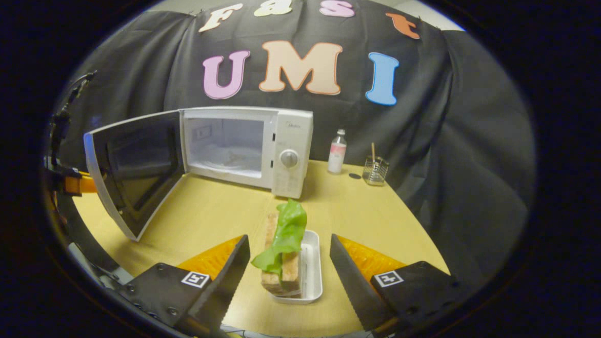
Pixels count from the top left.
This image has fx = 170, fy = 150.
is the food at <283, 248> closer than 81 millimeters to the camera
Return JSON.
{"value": false}
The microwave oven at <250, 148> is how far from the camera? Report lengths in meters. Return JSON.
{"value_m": 0.591}
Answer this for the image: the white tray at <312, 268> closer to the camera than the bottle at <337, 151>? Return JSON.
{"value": true}
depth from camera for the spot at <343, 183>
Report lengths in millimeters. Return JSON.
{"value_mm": 575}
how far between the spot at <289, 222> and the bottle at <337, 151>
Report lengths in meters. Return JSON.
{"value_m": 0.467}
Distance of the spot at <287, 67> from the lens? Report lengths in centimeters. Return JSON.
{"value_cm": 58.7}
